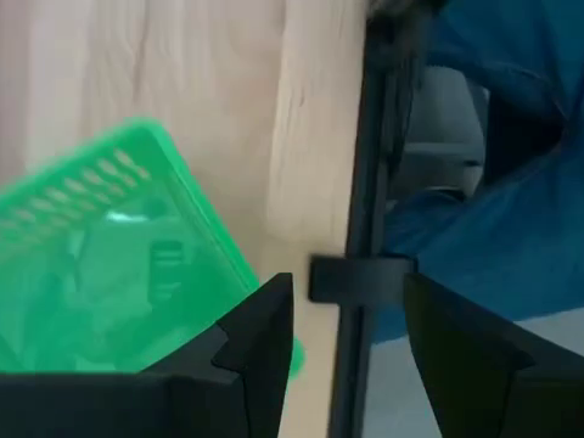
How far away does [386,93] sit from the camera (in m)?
0.210

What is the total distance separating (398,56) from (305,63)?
0.157 ft

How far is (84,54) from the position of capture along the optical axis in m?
0.191

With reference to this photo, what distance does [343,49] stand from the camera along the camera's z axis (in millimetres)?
210

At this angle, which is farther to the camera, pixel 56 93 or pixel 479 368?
pixel 56 93

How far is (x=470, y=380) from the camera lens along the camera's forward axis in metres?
0.066

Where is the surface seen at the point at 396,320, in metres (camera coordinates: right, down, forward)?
(0.057, 0.056, 0.213)

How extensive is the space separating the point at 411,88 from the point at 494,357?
0.155 m

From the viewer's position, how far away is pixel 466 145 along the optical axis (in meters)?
0.923

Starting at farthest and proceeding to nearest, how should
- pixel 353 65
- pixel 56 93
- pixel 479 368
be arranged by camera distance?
pixel 353 65
pixel 56 93
pixel 479 368

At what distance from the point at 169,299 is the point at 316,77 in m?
0.137

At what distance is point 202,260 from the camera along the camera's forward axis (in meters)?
0.201

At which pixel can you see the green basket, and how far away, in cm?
(78,274), 19.2 cm

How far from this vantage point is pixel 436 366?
0.080m

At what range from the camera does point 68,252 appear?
0.191 m

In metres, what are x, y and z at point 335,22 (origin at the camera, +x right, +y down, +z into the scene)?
(0.023, -0.105, 0.209)

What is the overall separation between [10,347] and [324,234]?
0.521 feet

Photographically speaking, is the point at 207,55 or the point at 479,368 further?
the point at 207,55
